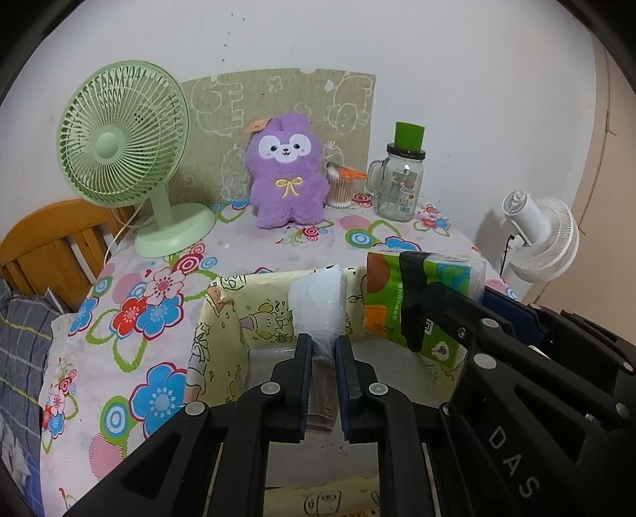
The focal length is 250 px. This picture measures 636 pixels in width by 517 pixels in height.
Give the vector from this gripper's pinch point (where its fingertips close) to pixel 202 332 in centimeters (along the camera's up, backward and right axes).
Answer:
(0.1, -0.5, -7.2)

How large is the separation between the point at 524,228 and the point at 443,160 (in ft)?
0.960

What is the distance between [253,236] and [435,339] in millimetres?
339

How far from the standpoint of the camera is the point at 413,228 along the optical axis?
42.7 centimetres

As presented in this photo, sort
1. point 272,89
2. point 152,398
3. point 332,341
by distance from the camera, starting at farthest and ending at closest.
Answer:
point 272,89 > point 152,398 > point 332,341

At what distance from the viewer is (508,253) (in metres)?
0.557

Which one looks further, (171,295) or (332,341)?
(171,295)

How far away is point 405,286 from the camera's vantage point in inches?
4.99

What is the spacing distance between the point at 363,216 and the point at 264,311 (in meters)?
0.326

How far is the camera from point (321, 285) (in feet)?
0.459

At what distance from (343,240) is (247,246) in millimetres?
152

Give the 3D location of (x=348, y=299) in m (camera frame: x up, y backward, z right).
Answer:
(-0.017, -0.192, 0.022)

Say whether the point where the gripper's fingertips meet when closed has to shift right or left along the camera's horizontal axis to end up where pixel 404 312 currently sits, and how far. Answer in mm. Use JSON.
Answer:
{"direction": "right", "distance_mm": 47}

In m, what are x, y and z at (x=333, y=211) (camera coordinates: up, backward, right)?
(0.128, -0.460, 0.025)

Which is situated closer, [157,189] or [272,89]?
[157,189]

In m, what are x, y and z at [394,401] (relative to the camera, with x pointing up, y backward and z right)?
(-0.039, -0.068, 0.023)

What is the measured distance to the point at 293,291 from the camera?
0.149 metres

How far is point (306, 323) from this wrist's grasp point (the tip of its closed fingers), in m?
0.013

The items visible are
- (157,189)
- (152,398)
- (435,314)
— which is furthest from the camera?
(157,189)

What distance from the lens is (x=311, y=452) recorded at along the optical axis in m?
0.157

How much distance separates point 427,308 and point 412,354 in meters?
0.138

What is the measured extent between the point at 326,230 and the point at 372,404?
0.358 m

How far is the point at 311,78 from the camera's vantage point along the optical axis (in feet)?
1.167

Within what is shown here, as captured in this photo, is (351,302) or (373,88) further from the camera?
(373,88)

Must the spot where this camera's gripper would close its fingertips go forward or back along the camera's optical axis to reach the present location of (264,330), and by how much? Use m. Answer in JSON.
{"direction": "forward", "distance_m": 0.072}

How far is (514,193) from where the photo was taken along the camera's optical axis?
1.598ft

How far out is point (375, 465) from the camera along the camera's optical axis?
149 millimetres
